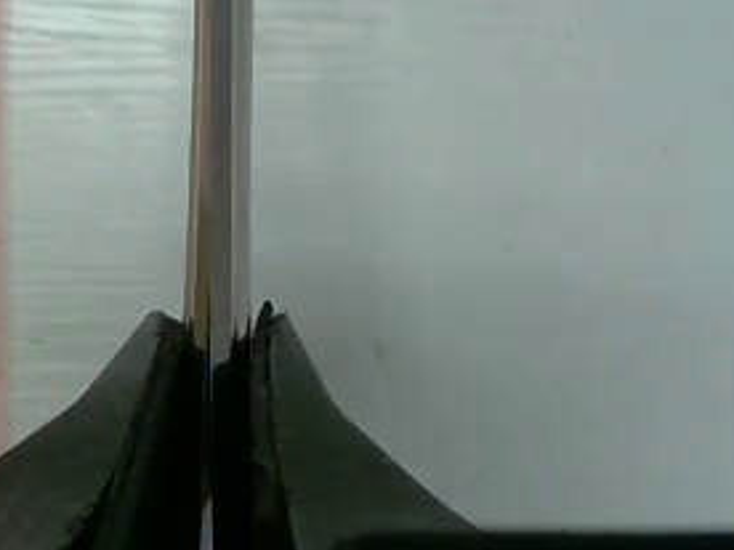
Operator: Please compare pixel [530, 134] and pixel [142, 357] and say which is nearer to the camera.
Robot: Of pixel [530, 134] and pixel [142, 357], the lower depth value goes to pixel [142, 357].
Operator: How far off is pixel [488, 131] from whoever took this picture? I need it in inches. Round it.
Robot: Pixel [488, 131] has a depth from the camera of 9 in.
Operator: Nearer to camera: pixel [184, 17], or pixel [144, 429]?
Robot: Of pixel [184, 17] and pixel [144, 429], the one in front from the camera's view is pixel [144, 429].
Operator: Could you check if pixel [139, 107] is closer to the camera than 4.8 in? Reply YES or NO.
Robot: NO
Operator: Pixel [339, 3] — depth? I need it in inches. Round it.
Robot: From the lens, pixel [339, 3] is about 9 in away.
